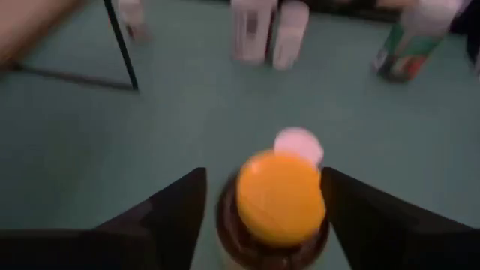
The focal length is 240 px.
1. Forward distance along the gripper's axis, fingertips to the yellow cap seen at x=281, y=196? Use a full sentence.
Measured along the approach axis, the fingertips are short of the yellow cap seen at x=281, y=196 by 1.3 cm.
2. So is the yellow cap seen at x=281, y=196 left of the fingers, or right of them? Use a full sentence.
For alignment with the yellow cap seen at x=281, y=196, the direction of travel is right.
